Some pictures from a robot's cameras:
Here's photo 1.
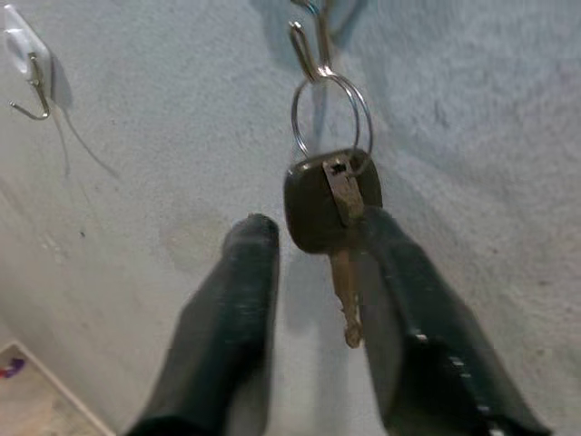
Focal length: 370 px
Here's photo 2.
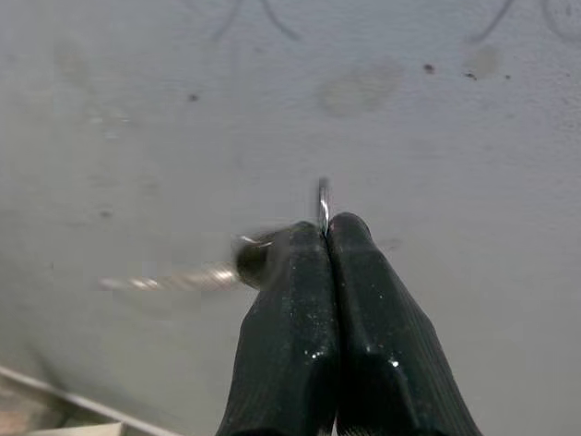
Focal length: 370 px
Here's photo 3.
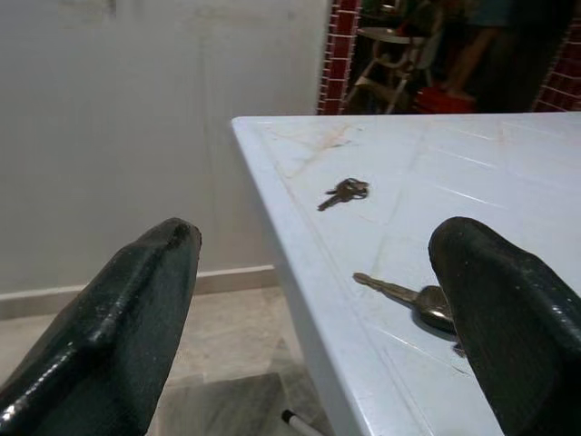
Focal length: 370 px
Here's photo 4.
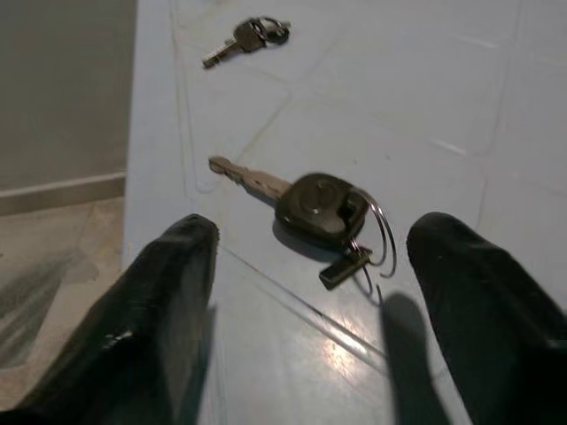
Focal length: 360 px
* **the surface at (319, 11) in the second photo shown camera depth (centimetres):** 34.4
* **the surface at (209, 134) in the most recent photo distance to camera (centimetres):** 18.1
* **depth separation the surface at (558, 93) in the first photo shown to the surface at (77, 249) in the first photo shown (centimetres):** 26.5
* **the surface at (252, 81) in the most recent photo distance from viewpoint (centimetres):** 21.0
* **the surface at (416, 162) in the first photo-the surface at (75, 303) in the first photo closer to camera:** surface at (416, 162) in the first photo
